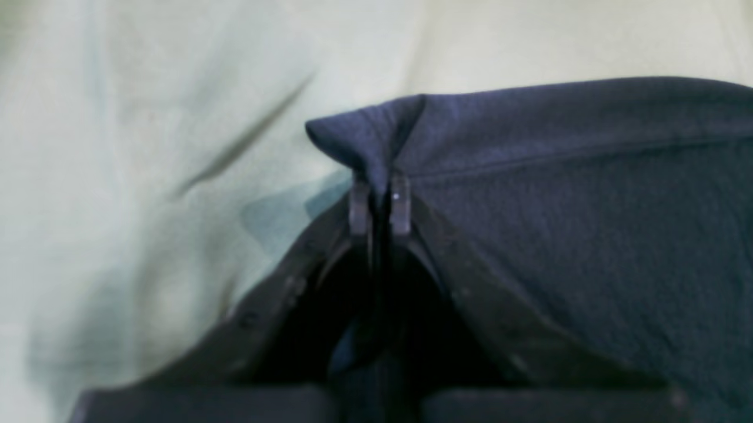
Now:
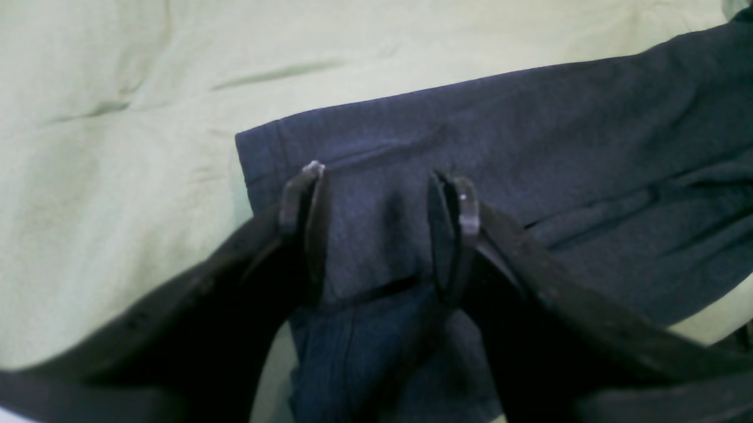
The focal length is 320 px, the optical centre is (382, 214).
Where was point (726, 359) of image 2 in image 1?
on the gripper
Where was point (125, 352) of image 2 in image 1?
on the gripper
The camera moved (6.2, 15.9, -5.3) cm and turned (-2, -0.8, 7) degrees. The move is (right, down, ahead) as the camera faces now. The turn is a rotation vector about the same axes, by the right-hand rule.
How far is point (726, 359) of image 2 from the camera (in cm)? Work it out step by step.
In image 1: it moves with the camera, so can't triangulate
Depth by eye ≈ 4.6 cm
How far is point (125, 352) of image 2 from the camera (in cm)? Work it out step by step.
In image 1: it moves with the camera, so can't triangulate
Depth by eye ≈ 5.0 cm
